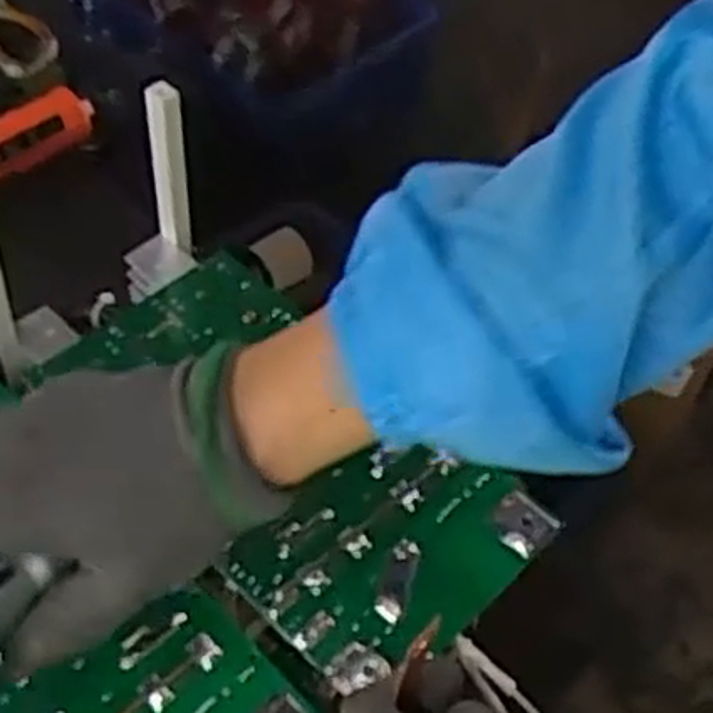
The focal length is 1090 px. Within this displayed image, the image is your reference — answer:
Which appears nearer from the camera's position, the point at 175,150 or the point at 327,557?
the point at 327,557

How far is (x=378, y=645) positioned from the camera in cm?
43.8

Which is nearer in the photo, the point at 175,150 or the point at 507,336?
the point at 507,336

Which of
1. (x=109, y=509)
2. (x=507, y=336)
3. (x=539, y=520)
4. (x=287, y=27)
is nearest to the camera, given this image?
(x=507, y=336)

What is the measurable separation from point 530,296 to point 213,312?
0.807 ft

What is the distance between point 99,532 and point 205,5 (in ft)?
5.006

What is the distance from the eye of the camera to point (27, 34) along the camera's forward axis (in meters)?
0.862

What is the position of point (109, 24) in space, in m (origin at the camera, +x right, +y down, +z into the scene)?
(-0.424, -0.572, 1.885)

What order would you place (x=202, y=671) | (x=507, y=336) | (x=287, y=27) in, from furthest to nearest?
(x=287, y=27) > (x=202, y=671) > (x=507, y=336)

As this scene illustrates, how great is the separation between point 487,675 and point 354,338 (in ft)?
0.572

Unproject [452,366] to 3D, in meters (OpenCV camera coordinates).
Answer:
(0.030, 0.003, 0.339)

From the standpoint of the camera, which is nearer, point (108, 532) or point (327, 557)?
point (108, 532)

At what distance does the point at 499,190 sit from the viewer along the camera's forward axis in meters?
0.346

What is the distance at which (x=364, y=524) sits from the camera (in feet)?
1.560

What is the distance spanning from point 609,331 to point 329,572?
0.188 m

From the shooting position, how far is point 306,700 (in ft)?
1.392

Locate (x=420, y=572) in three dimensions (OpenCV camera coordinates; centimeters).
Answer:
(2.7, 9.2, 46.3)

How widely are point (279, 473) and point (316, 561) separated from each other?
0.321ft

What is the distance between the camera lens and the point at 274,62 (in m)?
1.850

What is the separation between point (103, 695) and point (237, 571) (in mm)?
72

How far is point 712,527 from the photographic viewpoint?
6.136ft

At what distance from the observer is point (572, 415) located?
34.7 centimetres

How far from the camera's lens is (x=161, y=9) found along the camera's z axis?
74.40 inches
